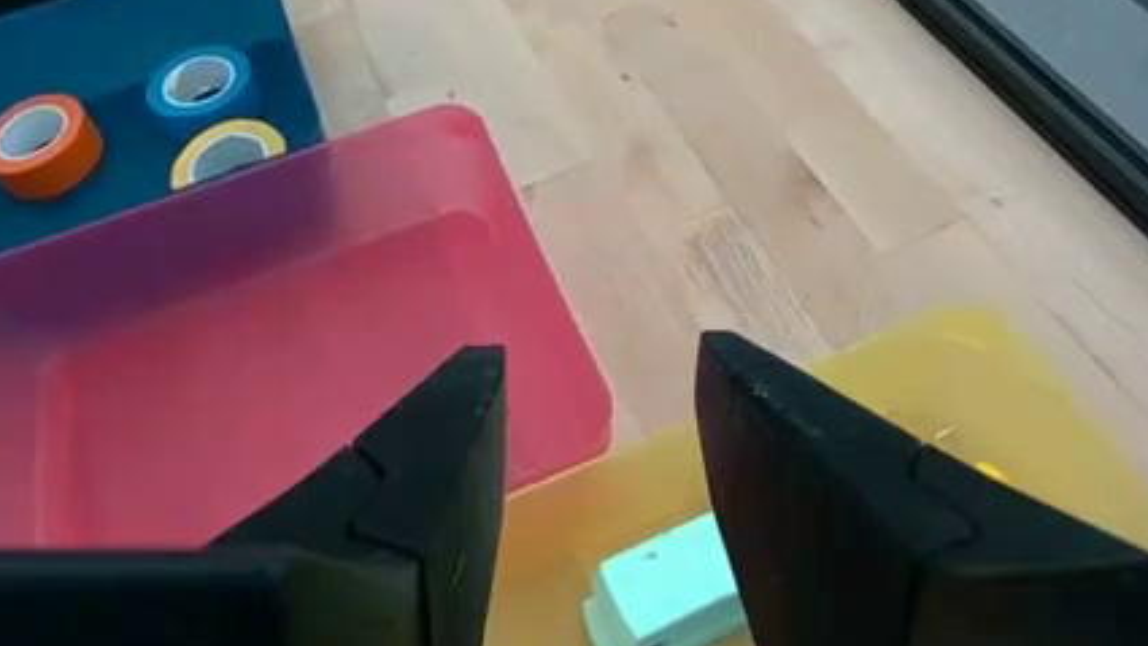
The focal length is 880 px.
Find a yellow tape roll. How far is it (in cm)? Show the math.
Position in the image: (236, 144)
Opposite edges: (175, 164), (277, 129)
Apparent size = √((277 − 175)² + (164 − 129)²) = 108 px
Real size ≈ 5.7 cm
Distance from the camera = focal length × real size ÷ apparent size = 880 × 5.7 ÷ 108 = 46.4 cm
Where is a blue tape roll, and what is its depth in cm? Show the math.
Position in the image: (201, 90)
Opposite edges: (148, 104), (252, 74)
Apparent size = √((252 − 148)² + (104 − 74)²) = 108 px
Real size ≈ 6.1 cm
Distance from the camera = focal length × real size ÷ apparent size = 880 × 6.1 ÷ 108 = 49.7 cm
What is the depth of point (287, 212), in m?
0.42
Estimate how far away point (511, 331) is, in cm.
41.1
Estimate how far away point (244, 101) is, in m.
0.50
